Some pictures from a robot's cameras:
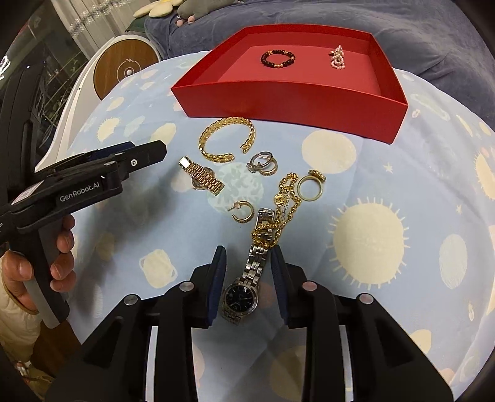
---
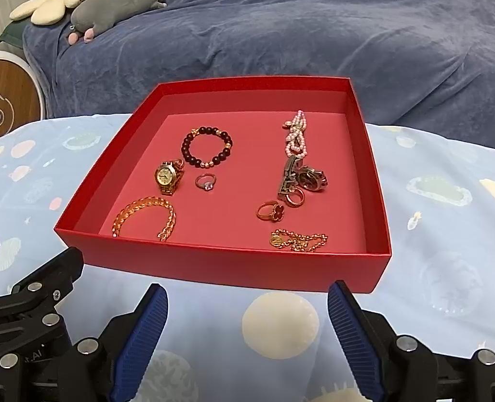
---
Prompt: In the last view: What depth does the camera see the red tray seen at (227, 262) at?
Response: about 7.1 inches

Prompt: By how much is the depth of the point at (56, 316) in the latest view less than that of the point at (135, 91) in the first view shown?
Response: 9.8 inches

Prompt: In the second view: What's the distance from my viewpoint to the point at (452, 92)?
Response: about 23.5 inches

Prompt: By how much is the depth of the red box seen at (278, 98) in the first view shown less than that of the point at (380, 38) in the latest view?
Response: 18.2 inches

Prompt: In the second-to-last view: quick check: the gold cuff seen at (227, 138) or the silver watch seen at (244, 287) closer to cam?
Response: the silver watch

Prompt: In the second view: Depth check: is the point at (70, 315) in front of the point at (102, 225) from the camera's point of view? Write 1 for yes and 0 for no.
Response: 1

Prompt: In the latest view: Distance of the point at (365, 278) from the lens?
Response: about 6.8 inches

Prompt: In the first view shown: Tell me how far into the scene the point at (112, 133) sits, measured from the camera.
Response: about 11.0 inches

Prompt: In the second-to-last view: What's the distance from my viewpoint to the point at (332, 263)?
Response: about 4.6 inches

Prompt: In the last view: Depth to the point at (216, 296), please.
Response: about 8.0 inches

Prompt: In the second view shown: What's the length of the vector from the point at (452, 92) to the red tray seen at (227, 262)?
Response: about 29.7 inches

